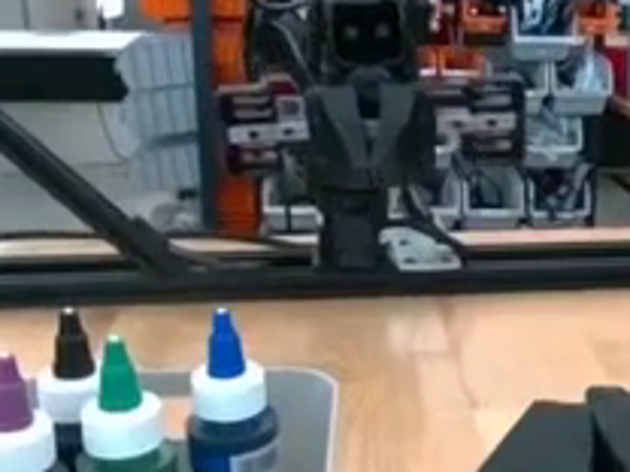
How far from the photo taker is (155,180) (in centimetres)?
273.7

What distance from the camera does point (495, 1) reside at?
2236mm

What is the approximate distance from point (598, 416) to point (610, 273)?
0.695 metres

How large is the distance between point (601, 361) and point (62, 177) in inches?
15.68

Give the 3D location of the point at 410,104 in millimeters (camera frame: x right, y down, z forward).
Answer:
(57, -76, 570)

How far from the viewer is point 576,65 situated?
221.2 cm

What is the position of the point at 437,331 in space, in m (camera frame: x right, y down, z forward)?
(0.088, 0.067, 0.684)

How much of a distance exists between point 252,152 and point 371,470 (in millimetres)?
221

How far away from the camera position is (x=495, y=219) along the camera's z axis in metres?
2.280

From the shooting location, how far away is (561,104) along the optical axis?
218.9cm

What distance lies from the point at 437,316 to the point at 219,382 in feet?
1.175

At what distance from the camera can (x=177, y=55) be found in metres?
2.648

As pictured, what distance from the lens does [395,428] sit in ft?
1.784

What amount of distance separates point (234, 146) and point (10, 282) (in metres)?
0.244

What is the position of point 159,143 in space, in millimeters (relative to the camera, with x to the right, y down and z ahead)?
(-396, -243, 2718)

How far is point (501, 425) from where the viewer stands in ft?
1.771

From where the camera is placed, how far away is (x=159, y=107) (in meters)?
2.670
